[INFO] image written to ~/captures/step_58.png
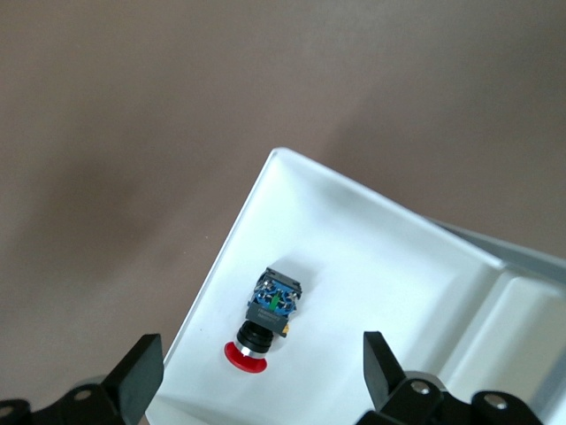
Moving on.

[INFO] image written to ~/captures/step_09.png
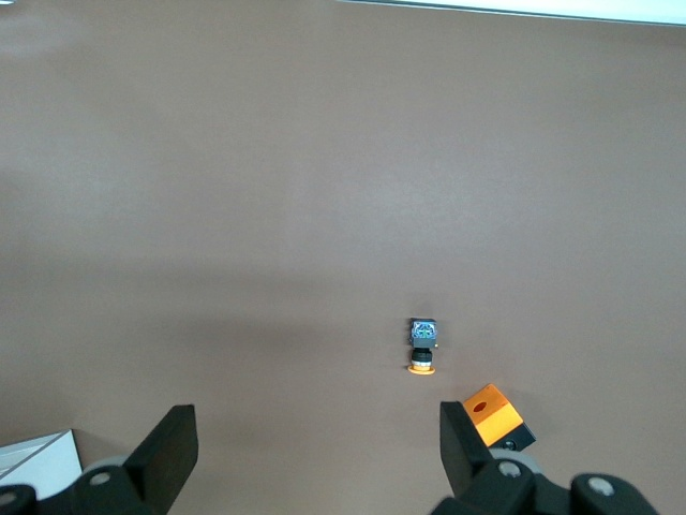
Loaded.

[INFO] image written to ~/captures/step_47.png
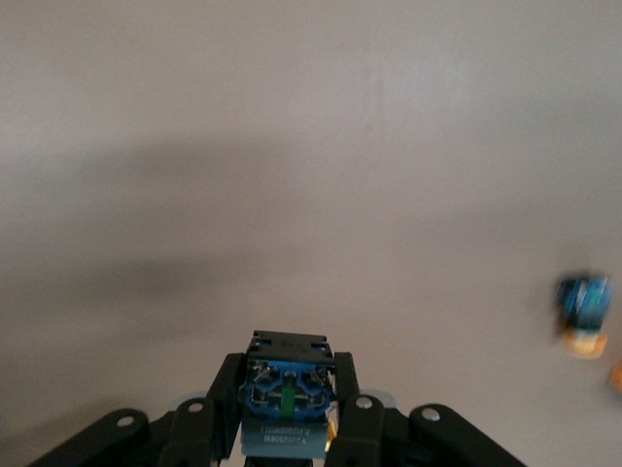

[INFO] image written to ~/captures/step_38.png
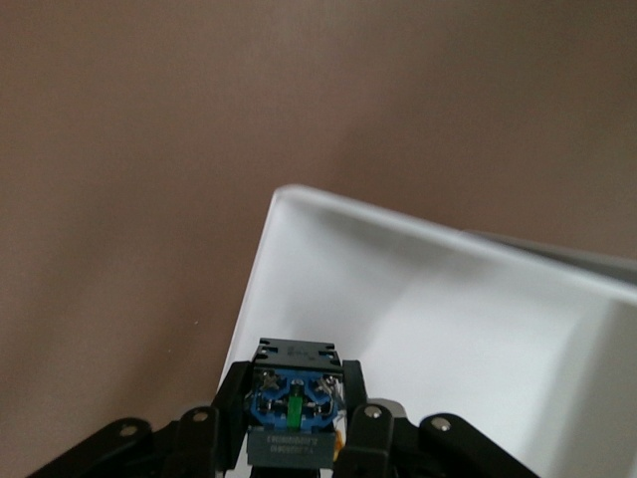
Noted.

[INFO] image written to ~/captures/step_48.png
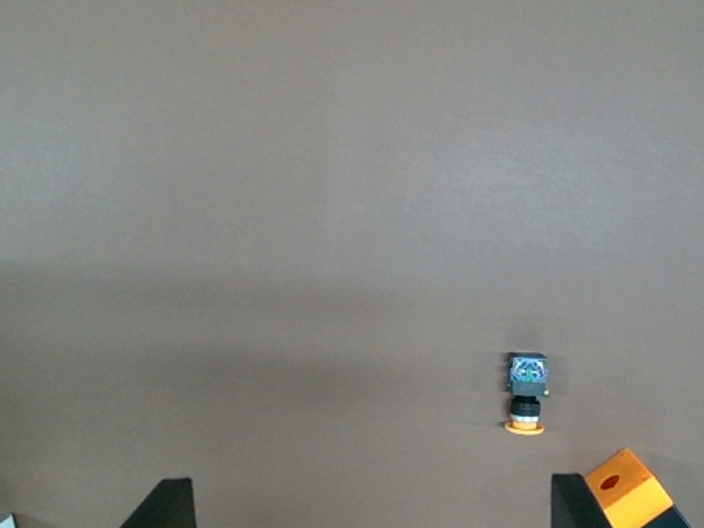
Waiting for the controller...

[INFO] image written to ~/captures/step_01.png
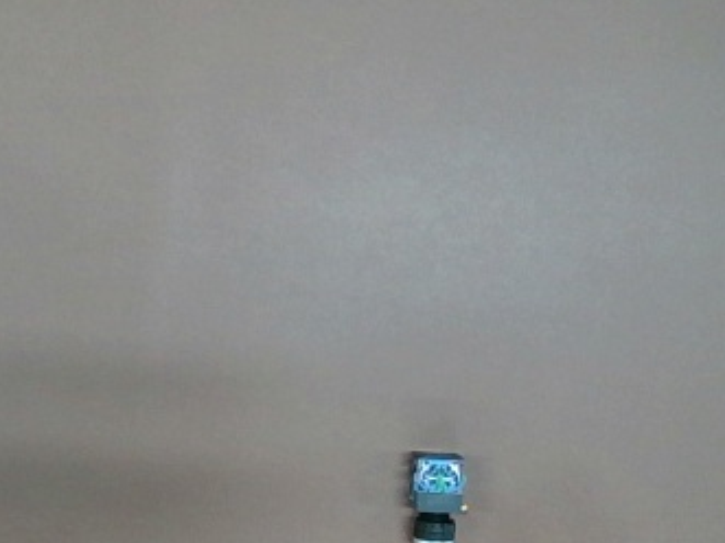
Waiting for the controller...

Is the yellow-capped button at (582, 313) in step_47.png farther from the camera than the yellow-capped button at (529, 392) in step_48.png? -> no
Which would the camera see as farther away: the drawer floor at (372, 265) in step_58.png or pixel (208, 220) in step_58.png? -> pixel (208, 220) in step_58.png
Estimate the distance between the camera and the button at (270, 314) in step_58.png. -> about 27.6 cm
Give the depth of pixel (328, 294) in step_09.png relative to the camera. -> about 61.3 cm
